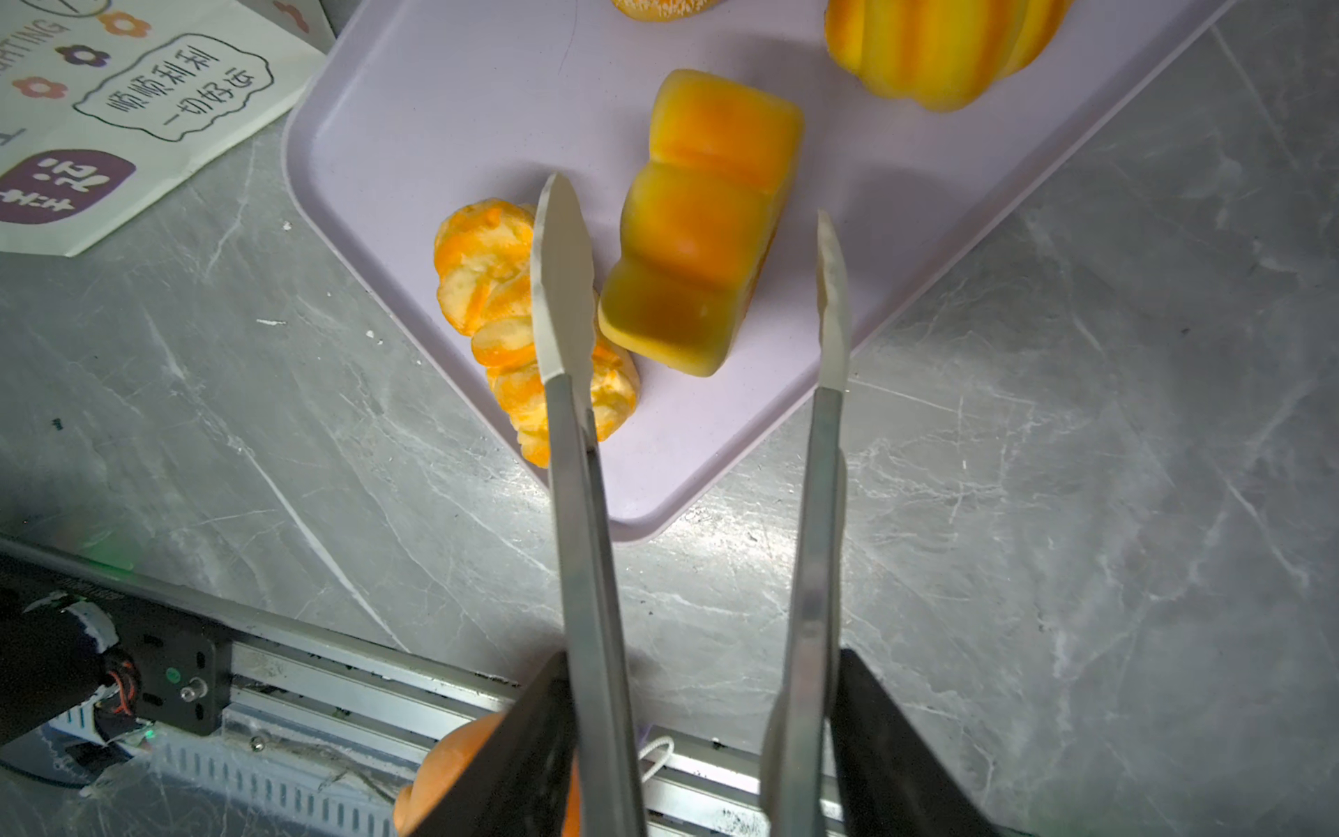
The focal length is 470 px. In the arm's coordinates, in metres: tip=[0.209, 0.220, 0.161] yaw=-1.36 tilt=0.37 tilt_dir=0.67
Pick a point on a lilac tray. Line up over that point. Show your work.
Lilac tray: at (462, 97)
Spot straight below the gripper: (746, 466)
Gap right in the picture ~ -0.140 m
Gap up in the picture ~ 0.172 m
Picture right, in the arm's axes = (cos(yaw), sin(yaw)) = (cos(-1.36), sin(-1.36)) = (0.209, -0.978)
Picture up, in the arm's axes = (-sin(yaw), cos(yaw)) = (0.978, 0.209)
Move = gap right * picture right + gap up * picture up = -0.140 * (0.209, -0.978) + 0.172 * (0.978, 0.209) = (0.139, 0.173) m
Target = tip + move = (0.209, 0.220) + (0.139, 0.173) = (0.348, 0.393) m
Length of the move = sqrt(0.139**2 + 0.173**2) = 0.222 m
Lined up before the move (within 0.02 m)? 0.222 >= 0.02, so no
